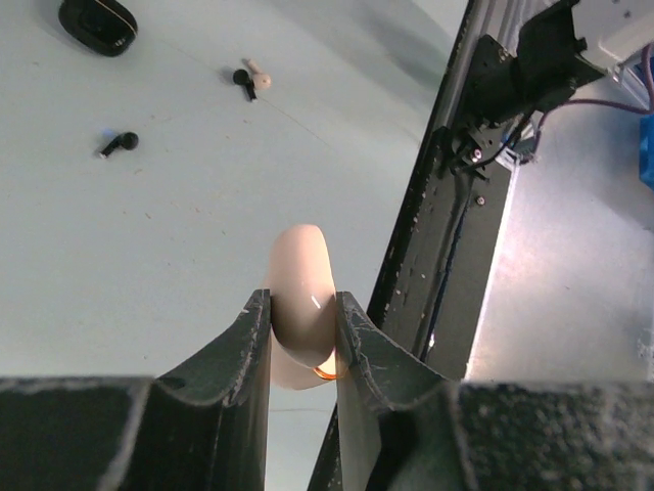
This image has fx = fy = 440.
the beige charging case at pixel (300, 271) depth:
15 cm
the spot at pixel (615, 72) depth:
75 cm
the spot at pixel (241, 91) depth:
41 cm
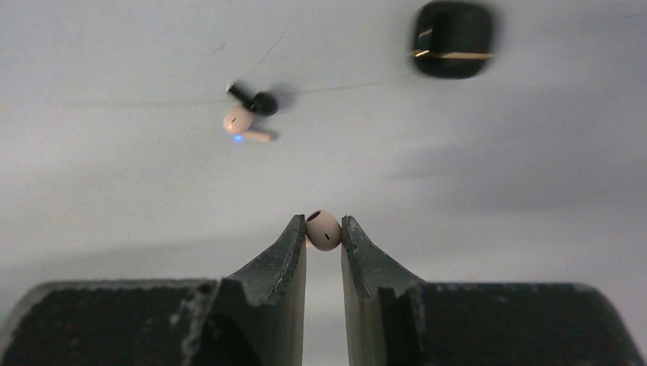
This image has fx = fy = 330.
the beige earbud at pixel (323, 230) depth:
14 cm
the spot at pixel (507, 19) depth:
21 cm
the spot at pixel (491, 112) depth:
24 cm
